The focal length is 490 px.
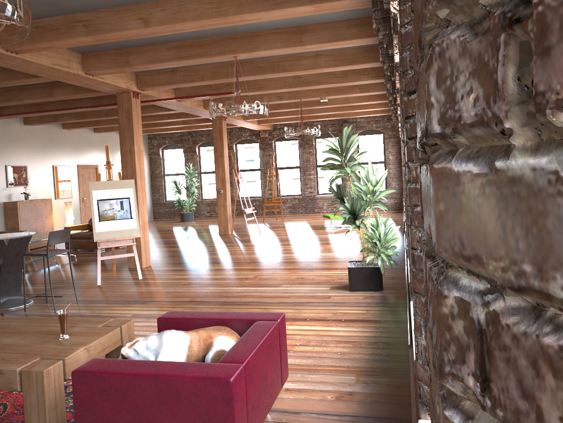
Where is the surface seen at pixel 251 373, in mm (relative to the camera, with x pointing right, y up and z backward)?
(-156, -955, -2528)

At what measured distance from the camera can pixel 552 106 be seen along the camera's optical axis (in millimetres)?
208

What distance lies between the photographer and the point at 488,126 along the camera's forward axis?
25 cm

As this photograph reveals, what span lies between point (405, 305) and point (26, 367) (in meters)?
3.89

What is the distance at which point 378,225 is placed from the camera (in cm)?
641

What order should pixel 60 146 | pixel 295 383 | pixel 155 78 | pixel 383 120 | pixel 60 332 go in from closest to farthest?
pixel 60 332, pixel 295 383, pixel 155 78, pixel 60 146, pixel 383 120

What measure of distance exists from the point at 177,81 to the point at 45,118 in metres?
5.85

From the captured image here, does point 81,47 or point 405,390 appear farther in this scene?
point 81,47

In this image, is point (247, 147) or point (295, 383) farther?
point (247, 147)

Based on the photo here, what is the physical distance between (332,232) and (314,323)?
7257 mm

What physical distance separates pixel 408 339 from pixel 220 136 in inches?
395

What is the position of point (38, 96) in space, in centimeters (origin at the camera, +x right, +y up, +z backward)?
(-444, 169, -888)

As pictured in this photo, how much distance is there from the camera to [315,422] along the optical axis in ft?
9.78

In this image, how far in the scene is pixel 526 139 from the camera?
0.76 ft

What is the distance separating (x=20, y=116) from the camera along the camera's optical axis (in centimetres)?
1090

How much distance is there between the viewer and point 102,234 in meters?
7.52

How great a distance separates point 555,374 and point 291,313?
5.25m

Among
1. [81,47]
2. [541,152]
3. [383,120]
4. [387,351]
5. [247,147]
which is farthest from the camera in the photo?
[247,147]

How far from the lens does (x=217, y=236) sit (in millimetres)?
12645

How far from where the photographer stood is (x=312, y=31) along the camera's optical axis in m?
6.16

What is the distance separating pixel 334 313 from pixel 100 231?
4122 mm

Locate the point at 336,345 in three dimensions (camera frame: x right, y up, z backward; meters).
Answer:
(0.48, -1.37, -4.26)

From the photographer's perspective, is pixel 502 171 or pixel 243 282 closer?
pixel 502 171
